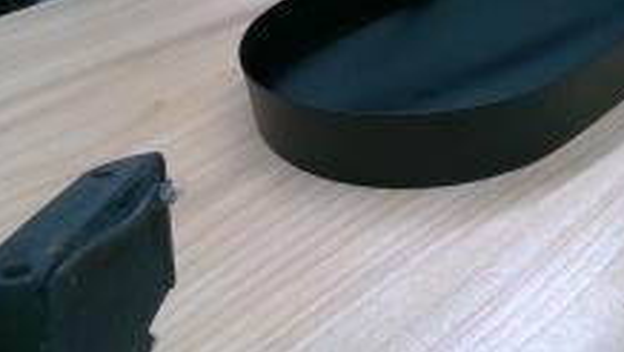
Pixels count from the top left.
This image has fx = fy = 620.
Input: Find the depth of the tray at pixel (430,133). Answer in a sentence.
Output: By my estimate, the tray at pixel (430,133) is 20.8cm from the camera.
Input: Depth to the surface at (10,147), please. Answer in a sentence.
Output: In camera coordinates, the surface at (10,147) has a depth of 30.4cm.
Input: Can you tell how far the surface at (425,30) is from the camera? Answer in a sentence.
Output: The distance between the lens and the surface at (425,30) is 32.8cm.
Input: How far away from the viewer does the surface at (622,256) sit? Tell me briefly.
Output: The surface at (622,256) appears at a camera distance of 17.9cm.
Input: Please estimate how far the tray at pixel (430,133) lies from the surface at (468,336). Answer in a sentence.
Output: The straight-line distance between the tray at pixel (430,133) and the surface at (468,336) is 7.1cm.
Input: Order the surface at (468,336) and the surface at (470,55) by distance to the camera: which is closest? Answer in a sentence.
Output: Of the surface at (468,336) and the surface at (470,55), the one in front from the camera's view is the surface at (468,336).
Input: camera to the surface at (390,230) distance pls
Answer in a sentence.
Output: The range from the camera to the surface at (390,230) is 20.8cm.
